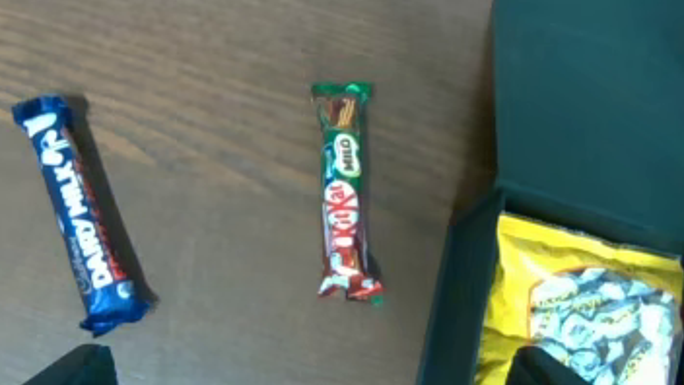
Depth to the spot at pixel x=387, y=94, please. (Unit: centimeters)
42.0 centimeters
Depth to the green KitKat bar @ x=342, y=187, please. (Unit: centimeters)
36.8 centimeters
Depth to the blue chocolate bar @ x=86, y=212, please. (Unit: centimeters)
34.2 centimeters
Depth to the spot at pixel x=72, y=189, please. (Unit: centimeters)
34.3 centimeters
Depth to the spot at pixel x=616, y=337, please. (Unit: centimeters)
31.6 centimeters
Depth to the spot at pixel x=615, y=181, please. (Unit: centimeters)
34.6 centimeters
